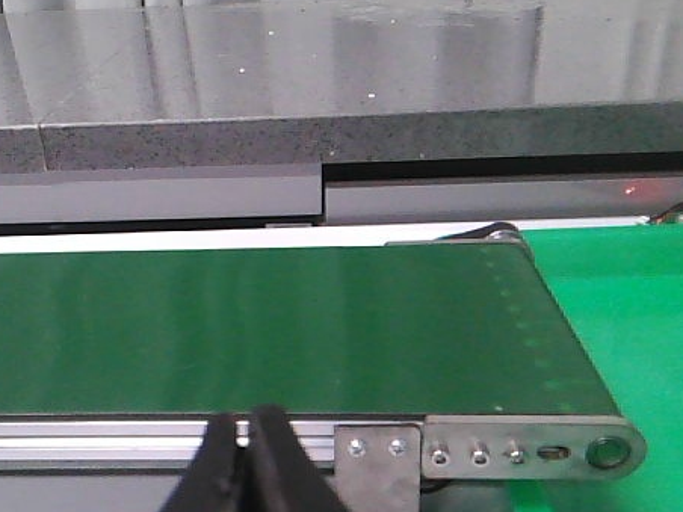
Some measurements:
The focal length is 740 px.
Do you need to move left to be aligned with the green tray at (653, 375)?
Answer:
no
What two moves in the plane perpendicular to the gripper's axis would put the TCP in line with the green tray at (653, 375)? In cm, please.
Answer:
right: 22.2 centimeters, then down: 13.0 centimeters
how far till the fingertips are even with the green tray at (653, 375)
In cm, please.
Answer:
around 26.8 centimeters
